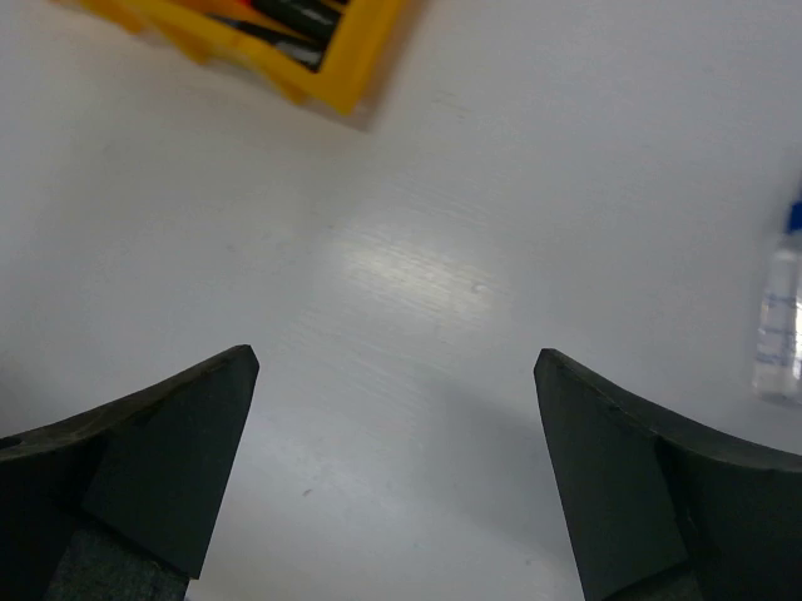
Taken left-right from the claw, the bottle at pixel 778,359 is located 20.8 centimeters to the right.
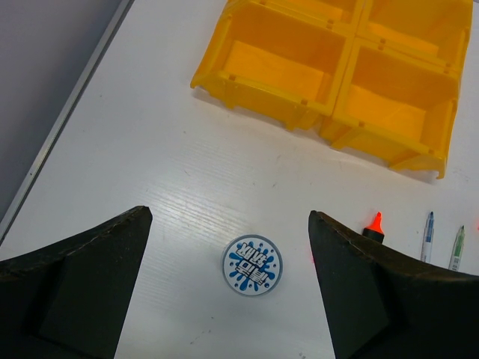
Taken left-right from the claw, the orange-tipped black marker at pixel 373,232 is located 17.8 centimeters to the right.
